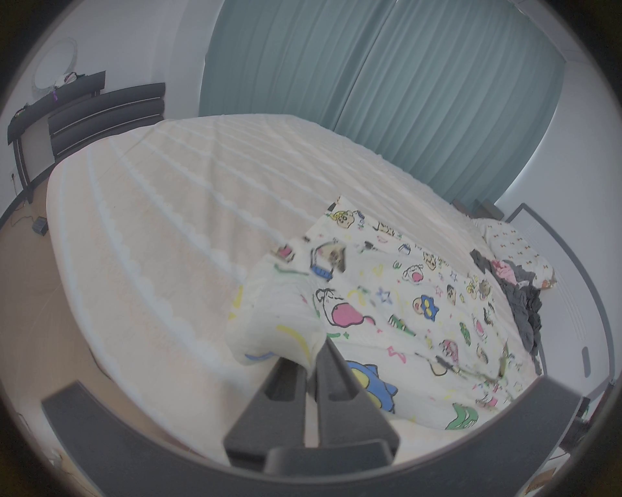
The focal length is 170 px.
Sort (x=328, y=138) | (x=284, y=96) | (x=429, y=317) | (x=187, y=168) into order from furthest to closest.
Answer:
1. (x=284, y=96)
2. (x=328, y=138)
3. (x=187, y=168)
4. (x=429, y=317)

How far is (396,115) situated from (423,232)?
124.3 cm

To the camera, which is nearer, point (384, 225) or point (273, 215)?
point (273, 215)

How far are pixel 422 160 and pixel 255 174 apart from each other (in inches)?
58.78

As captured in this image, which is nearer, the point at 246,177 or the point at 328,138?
the point at 246,177

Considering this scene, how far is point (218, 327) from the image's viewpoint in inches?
4.94

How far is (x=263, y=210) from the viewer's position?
0.250m

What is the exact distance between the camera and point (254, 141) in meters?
0.441

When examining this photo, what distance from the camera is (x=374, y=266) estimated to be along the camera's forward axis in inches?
8.93

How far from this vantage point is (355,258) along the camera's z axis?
23.2cm

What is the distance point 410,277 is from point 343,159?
53.1 cm

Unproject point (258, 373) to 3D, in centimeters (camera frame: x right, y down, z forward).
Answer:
(-4.1, 9.9, 11.2)

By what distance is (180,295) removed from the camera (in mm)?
129

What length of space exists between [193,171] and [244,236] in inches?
7.50

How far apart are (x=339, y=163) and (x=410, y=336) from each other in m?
0.536

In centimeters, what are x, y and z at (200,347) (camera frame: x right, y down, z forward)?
(-8.8, 8.0, 10.9)

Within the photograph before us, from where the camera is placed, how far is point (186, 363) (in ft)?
0.317

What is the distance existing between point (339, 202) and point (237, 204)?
202mm

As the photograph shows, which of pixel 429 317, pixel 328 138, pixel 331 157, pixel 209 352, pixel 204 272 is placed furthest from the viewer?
pixel 328 138

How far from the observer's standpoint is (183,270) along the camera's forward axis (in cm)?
14.5

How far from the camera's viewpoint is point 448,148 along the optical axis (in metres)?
1.014

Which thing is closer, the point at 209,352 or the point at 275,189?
the point at 209,352

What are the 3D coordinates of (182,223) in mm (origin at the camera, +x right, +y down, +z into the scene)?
(-160, -32, 180)
